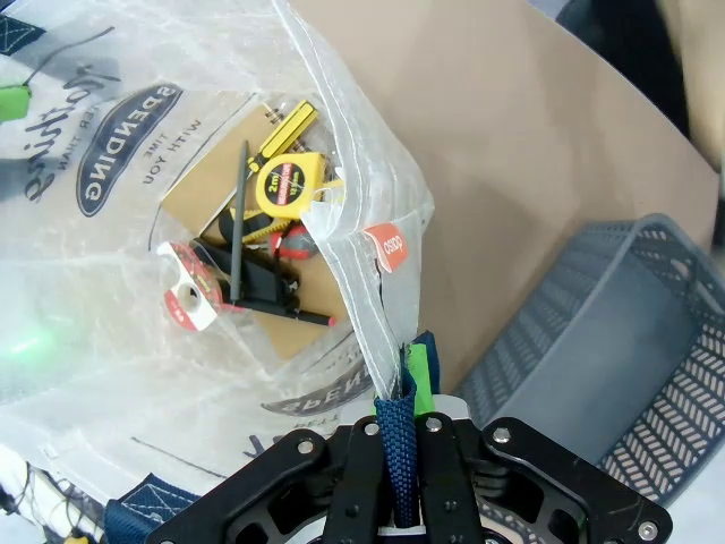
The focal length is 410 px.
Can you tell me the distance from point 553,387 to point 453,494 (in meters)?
0.32

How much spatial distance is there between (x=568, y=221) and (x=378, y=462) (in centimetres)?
30.7

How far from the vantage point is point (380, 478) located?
0.280 feet

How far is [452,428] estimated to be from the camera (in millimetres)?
102

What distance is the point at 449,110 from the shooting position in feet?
1.07

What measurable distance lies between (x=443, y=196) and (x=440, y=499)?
0.29 metres

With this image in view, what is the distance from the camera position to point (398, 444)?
98 millimetres

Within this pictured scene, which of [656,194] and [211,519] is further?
[656,194]

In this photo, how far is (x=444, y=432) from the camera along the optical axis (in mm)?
99

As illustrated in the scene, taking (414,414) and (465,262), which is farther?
(465,262)

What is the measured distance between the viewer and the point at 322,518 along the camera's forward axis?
100 millimetres

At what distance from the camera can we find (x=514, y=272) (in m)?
0.34

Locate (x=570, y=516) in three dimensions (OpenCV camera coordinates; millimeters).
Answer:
(45, 53, 73)

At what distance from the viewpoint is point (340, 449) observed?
0.330 feet

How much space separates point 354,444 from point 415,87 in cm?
30.9

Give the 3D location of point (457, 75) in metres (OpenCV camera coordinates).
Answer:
(0.076, -0.176, 0.320)

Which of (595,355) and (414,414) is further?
(595,355)
